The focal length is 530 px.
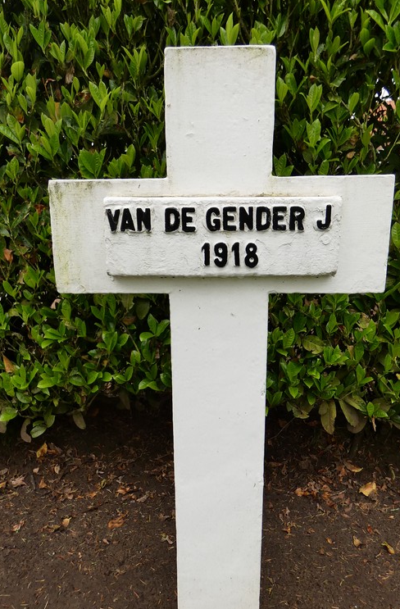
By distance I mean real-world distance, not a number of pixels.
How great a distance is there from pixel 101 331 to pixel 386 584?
75.8 inches

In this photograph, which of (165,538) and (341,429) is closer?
(165,538)

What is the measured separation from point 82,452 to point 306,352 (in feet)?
4.94

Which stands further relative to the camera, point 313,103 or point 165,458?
point 165,458

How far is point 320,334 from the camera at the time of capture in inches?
114

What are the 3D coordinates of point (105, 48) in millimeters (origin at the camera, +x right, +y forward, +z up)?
(-464, 2689, 1255)

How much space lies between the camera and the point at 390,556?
263 cm

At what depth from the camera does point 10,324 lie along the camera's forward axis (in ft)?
9.84

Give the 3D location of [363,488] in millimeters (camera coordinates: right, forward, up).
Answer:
(955, 3038, -1072)

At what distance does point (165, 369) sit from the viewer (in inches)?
118

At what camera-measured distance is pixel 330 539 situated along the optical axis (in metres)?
2.73

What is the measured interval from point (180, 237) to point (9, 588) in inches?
79.2

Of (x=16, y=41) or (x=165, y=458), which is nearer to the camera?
(x=16, y=41)

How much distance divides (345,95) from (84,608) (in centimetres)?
274

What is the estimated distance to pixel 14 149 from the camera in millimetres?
2737

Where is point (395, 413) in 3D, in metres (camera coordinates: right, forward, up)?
(1.12, 3.00, -0.63)

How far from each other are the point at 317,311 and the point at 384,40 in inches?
53.1

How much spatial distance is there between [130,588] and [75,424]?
111cm

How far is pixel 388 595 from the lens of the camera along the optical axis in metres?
2.40

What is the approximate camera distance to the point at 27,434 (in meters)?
3.24

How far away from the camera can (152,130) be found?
2.70 meters
